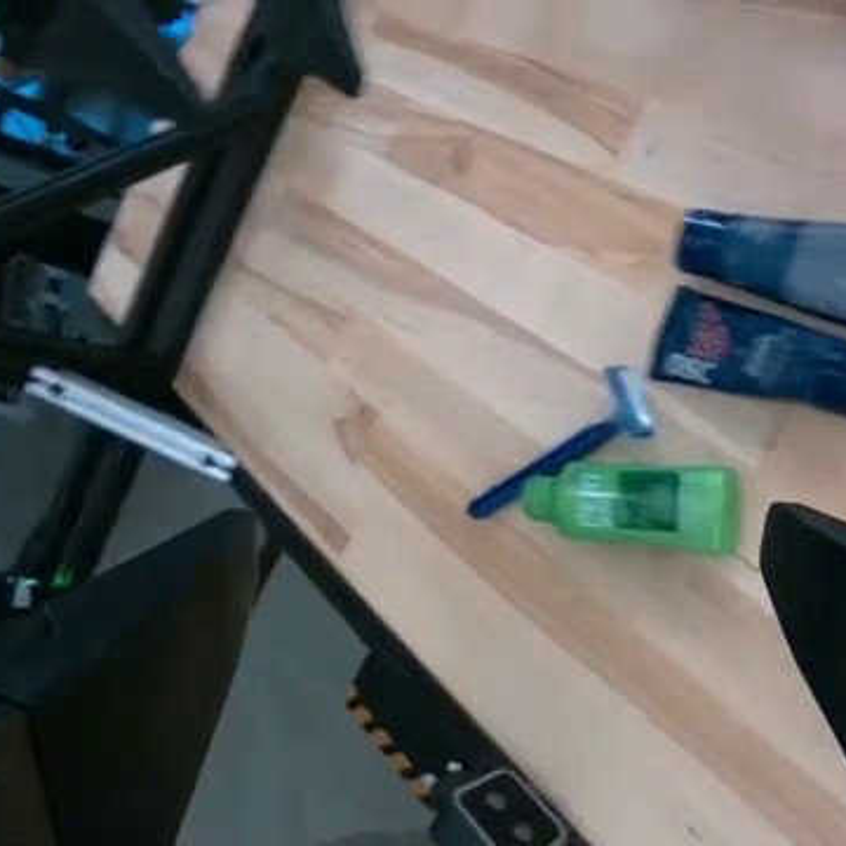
the green bottle span: 0.099 metres
the green bottle_width: 0.032 metres
viewer distance to the green bottle: 0.335 metres
